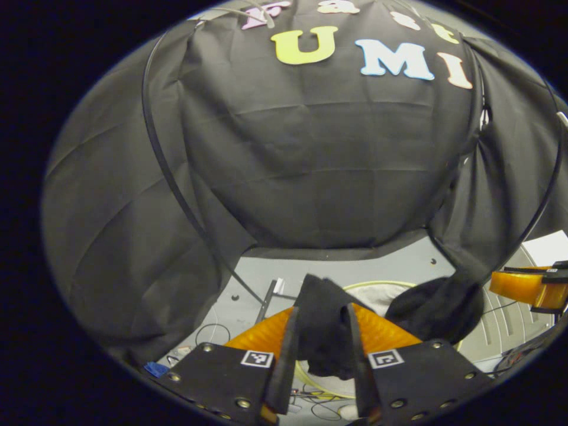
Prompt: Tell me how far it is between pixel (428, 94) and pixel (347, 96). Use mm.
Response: My estimate is 222 millimeters.

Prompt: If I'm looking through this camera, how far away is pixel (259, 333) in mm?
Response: It's roughly 88 millimeters from the lens.

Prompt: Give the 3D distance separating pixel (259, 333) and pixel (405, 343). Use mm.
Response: It comes to 80 millimeters.

